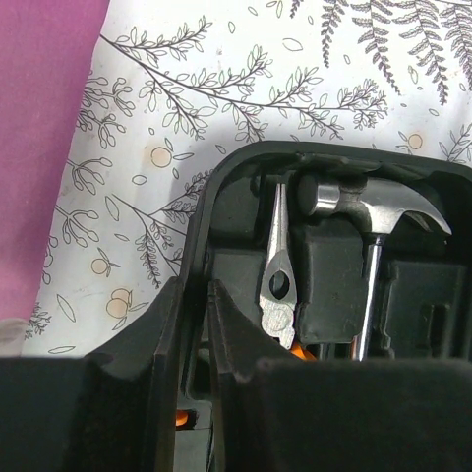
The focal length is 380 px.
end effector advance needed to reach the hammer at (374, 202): 0.04 meters.
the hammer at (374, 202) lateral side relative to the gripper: Right.
